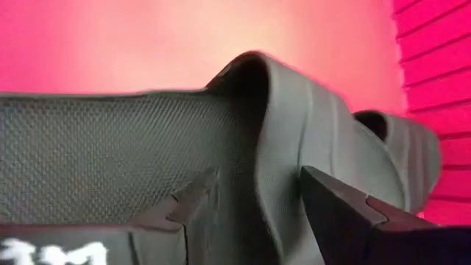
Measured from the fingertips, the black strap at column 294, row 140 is 22 mm away.
